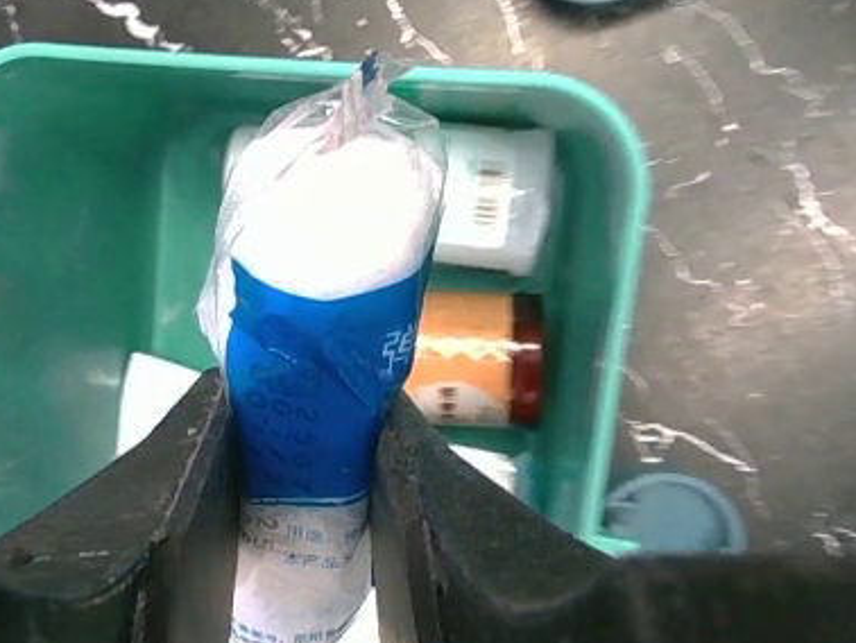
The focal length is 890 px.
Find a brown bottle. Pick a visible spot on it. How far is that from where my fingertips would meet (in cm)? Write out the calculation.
Where the fingertips would meet: pixel (305, 397), depth ≈ 14.9 cm
Brown bottle: pixel (476, 374), depth ≈ 26.5 cm
Ahead = object depth - fingertip depth = 26.5 - 14.9 = 11.6 cm
Right of the fingertips ≈ 4.9 cm
Down from the fingertips ≈ 0.8 cm
Distance = √(ahead² + right² + down²) = √(11.6² + 4.9² + 0.8²) = 12.6 cm
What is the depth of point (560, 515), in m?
0.220
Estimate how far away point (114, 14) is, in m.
0.322
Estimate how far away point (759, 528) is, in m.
0.299
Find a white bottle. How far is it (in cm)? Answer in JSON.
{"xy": [501, 170], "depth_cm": 25.6}
